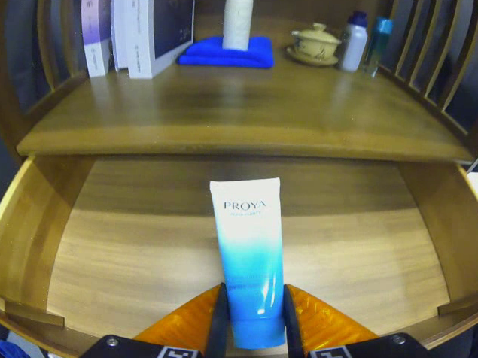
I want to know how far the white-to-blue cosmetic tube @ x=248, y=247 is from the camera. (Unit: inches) 5.2 in
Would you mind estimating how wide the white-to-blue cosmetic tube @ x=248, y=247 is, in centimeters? 3.4 cm
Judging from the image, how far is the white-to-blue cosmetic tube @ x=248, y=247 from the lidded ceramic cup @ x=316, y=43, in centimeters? 35.6 cm
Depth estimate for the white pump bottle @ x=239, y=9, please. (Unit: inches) 10.8 in
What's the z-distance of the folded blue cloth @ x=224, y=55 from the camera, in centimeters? 30.7 cm
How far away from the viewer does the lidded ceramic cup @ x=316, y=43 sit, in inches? 12.3 in
